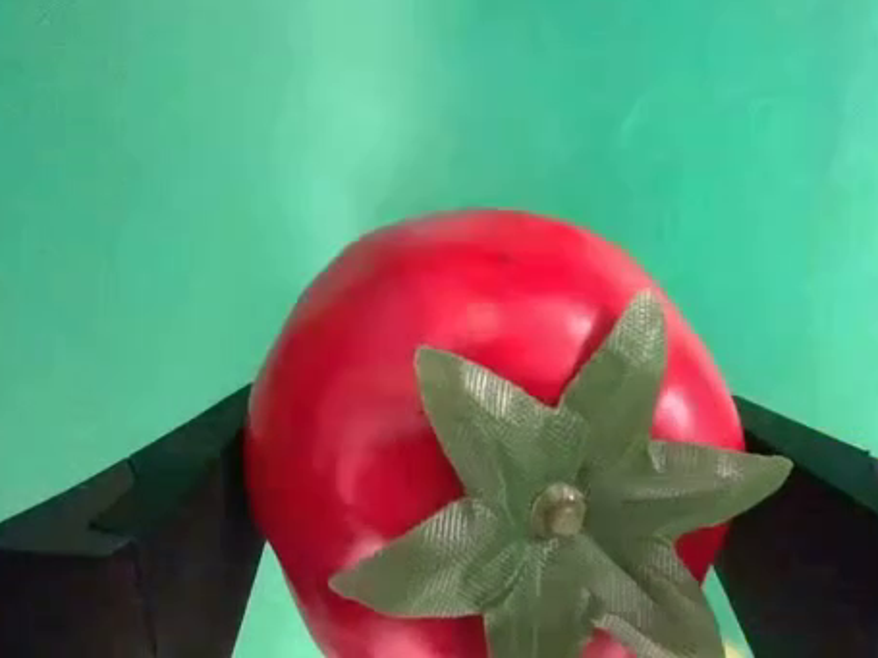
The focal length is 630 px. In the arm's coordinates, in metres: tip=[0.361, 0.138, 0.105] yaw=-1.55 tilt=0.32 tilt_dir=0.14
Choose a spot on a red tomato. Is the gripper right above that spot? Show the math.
Red tomato: at (483, 427)
Going straight down, the gripper lands at: (497, 416)
Gap right in the picture ≈ -0.004 m
Gap up in the picture ≈ 0.007 m
Picture right, in the arm's axes = (cos(yaw), sin(yaw)) = (cos(-1.55), sin(-1.55)) = (0.021, -1.000)
Picture up, in the arm's axes = (-sin(yaw), cos(yaw)) = (1.000, 0.021)
Move = gap right × picture right + gap up × picture up = -0.004 × (0.021, -1.000) + 0.007 × (1.000, 0.021) = (0.007, 0.004) m
New position = tip + move = (0.361, 0.138) + (0.007, 0.004) = (0.368, 0.142) m
Length of the move = √(0.007² + 0.004²) = 0.008 m
Lined up (within 0.02 m)? 0.008 < 0.02, so yes
